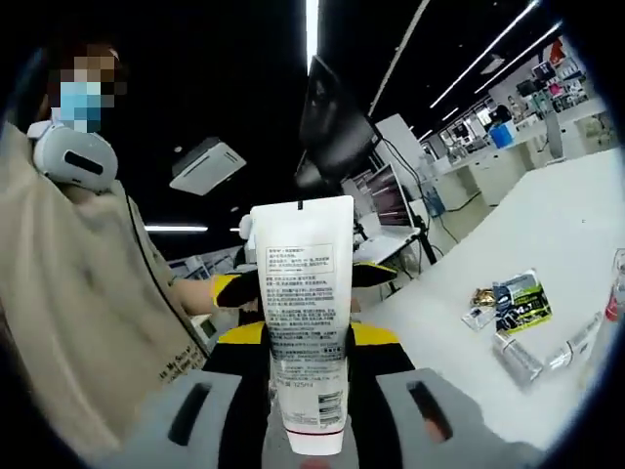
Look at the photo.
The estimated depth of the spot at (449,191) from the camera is 2938 millimeters.
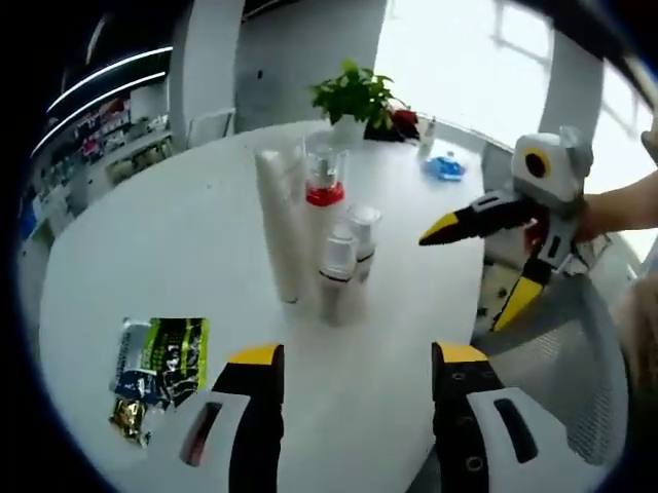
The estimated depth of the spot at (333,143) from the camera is 821 millimeters.
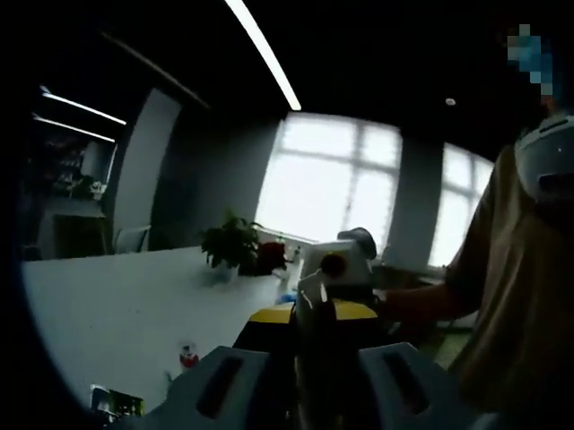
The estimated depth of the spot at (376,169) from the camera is 2215 millimeters.
